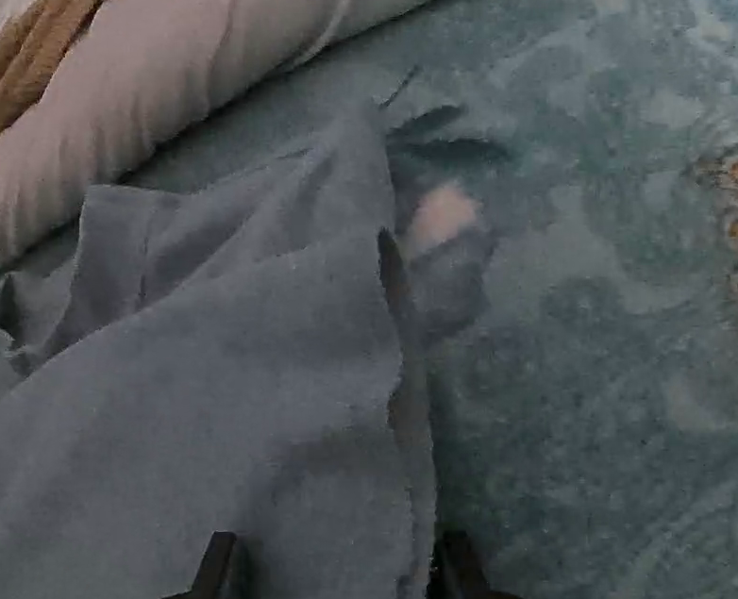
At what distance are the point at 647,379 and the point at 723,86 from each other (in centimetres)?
8.1

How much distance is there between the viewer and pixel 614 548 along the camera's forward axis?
91 millimetres

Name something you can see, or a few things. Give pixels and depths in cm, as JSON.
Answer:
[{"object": "bed", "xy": [666, 223], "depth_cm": 11.4}]

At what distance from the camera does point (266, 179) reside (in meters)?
0.17

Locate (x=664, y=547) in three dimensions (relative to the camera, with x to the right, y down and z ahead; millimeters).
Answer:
(54, 42, 87)

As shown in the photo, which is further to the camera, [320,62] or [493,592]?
[320,62]

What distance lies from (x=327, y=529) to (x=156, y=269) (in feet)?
0.36

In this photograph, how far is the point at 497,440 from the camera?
0.369ft

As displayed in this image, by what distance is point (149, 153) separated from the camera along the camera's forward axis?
0.739 ft

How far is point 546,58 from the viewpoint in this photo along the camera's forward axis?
150 millimetres

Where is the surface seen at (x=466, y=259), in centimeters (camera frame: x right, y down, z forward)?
(2.3, -1.0, 13.5)

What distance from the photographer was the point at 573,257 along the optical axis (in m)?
0.12

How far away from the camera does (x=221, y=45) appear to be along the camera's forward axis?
192mm

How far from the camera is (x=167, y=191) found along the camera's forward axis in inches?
8.45

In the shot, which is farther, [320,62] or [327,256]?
[320,62]

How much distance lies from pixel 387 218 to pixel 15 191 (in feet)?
0.67

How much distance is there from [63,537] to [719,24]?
0.802 feet

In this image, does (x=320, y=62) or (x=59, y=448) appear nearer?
(x=59, y=448)
